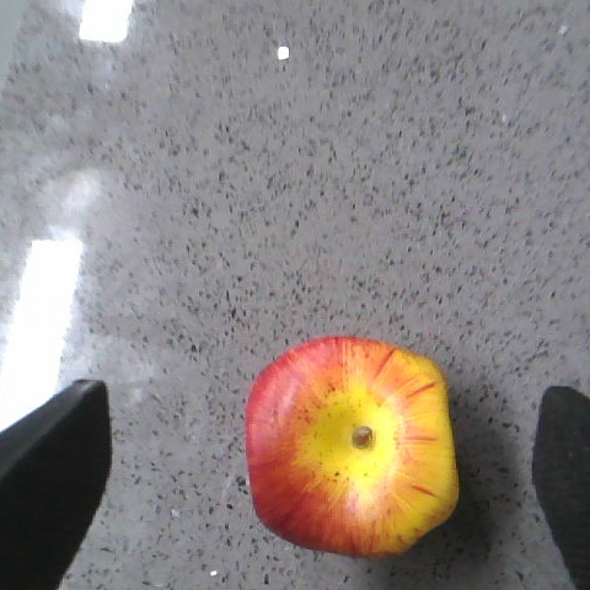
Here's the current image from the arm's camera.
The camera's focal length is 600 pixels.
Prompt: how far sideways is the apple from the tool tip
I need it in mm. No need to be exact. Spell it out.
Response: seven millimetres right

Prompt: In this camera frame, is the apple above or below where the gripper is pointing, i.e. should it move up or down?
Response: down

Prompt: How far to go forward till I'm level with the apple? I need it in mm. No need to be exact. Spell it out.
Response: thirty-eight millimetres

